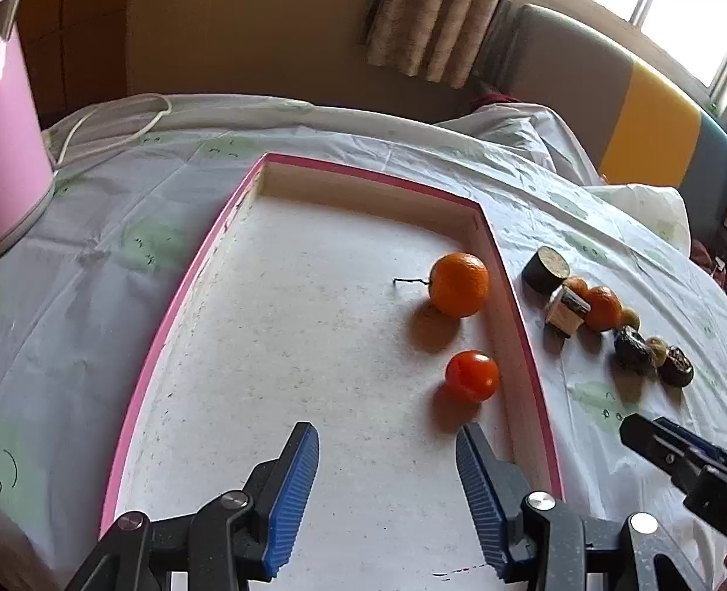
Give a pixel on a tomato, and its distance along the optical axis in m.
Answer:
[471, 375], 0.173 m

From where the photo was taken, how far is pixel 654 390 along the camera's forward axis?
0.746 feet

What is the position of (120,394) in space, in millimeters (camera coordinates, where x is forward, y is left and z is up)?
(148, 124, -46)

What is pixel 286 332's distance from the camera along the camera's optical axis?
19.2 cm

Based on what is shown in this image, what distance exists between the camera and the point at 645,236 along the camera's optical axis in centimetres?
44.6

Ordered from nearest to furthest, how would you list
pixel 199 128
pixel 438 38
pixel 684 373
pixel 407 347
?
pixel 407 347
pixel 684 373
pixel 199 128
pixel 438 38

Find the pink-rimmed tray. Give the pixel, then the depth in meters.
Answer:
(148, 371), 0.131 meters

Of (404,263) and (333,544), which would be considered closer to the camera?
(333,544)

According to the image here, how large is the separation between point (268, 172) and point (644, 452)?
30.8cm

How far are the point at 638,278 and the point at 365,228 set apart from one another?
1.111ft

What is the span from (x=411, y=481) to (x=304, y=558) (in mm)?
61

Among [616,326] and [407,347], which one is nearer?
[407,347]

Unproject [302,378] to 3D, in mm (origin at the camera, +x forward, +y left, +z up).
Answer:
(175, 30, -41)

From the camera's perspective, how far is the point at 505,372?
0.655 ft

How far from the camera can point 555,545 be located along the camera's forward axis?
0.170ft

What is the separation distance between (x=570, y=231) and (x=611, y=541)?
383mm

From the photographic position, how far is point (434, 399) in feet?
0.600

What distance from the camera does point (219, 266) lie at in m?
0.213

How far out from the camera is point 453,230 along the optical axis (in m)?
0.296

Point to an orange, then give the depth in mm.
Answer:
(460, 293), 207 mm
